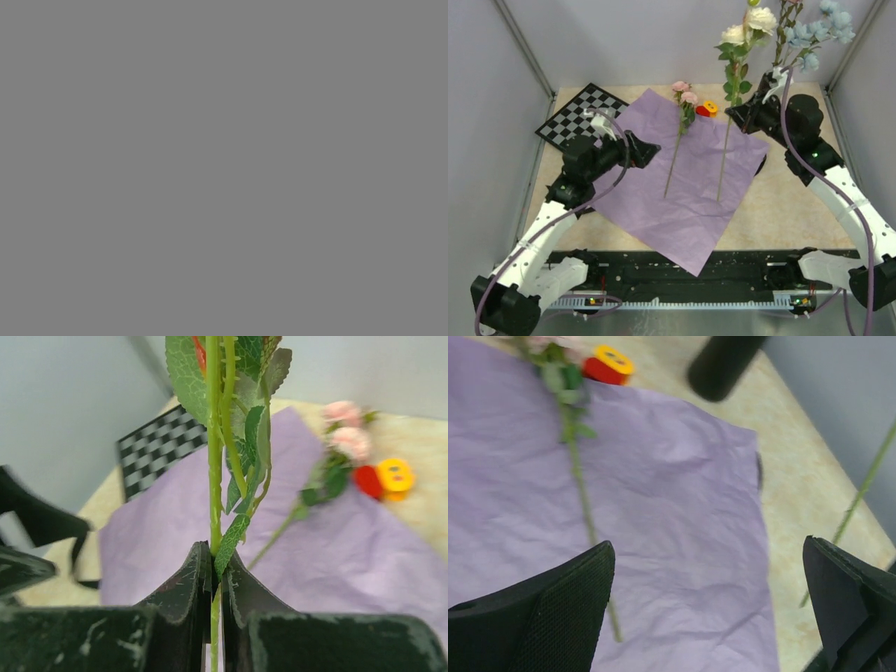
please estimate depth for the spot at (840, 565)
(A) 10 centimeters
(B) 5 centimeters
(C) 2 centimeters
(D) 22 centimeters
A
please estimate depth for the spot at (704, 432)
(A) 110 centimeters
(B) 53 centimeters
(C) 473 centimeters
(D) 228 centimeters
B
please estimate depth for the vase located at (726, 358)
(A) 110 centimeters
(B) 54 centimeters
B
please estimate depth for the spot at (512, 644)
(A) 4 centimeters
(B) 8 centimeters
B
please estimate depth for the spot at (472, 577)
(A) 16 centimeters
(B) 23 centimeters
(C) 33 centimeters
(D) 11 centimeters
C
